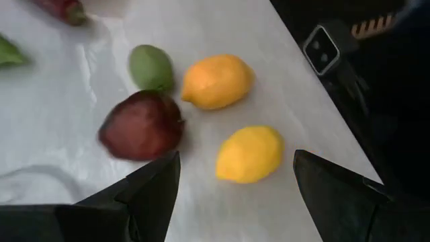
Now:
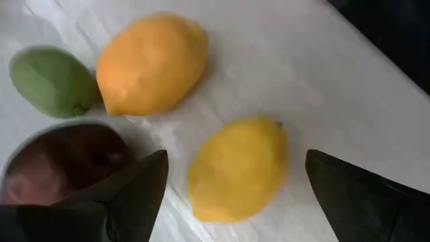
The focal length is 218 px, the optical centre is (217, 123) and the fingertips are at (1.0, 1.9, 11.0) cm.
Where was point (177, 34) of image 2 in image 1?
[242, 69]
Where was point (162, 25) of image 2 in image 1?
[236, 62]
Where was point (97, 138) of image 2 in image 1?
[174, 107]
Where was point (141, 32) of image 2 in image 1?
[224, 60]
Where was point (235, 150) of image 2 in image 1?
[258, 137]
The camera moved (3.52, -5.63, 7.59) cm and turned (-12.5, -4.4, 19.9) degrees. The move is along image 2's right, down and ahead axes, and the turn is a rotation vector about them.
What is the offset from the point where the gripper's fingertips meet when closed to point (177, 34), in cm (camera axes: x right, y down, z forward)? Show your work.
Same point in image 1: (242, 69)
Lens distortion: small
With the camera's turn undone = (242, 69) rotated by (12.5, 4.4, -19.9) degrees = (231, 6)
Disparity in x = 231 - 177 = 54 px
Pixels from centre = 231 - 217 = 14 px
Depth = (focal length · move right - pixels from centre · move ahead) / disparity = (218 · 3.52 - 14 · 7.59) / 54 = (767.36 - 106.26) / 54 = 661.1 / 54 = 12.2 cm
Right of the camera = (x - centre x) · depth / focal length = (177 - 217) · 12.2 / 218 = -2.2 cm
Down from the camera = (y - centre y) · depth / focal length = (34 - 123) · 12.2 / 218 = -5.0 cm
Offset = (right, down, depth) - fingertips = (-2.2, -5.0, 12.2) - (1.0, 1.9, 11.0) = (-3.2, -6.9, 1.2) cm
If I closed now, would that point be between the fingertips? no
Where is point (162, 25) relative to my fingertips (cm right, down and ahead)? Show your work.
Same point in image 1: (236, 62)
Lens distortion: small
With the camera's turn undone = (236, 62) rotated by (12.5, 4.4, -19.9) degrees = (222, 1)
Disparity in x = 222 - 162 = 60 px
Pixels from centre = 222 - 217 = 5 px
Depth = (focal length · move right - pixels from centre · move ahead) / disparity = (218 · 3.52 - 5 · 7.59) / 60 = (767.36 - 37.95) / 60 = 729.41 / 60 = 12.2 cm
Right of the camera = (x - centre x) · depth / focal length = (162 - 217) · 12.2 / 218 = -3.1 cm
Down from the camera = (y - centre y) · depth / focal length = (25 - 123) · 12.2 / 218 = -5.5 cm
Offset = (right, down, depth) - fingertips = (-3.1, -5.5, 12.2) - (1.0, 1.9, 11.0) = (-4.1, -7.4, 1.2) cm
If I closed now, would that point be between the fingertips? no
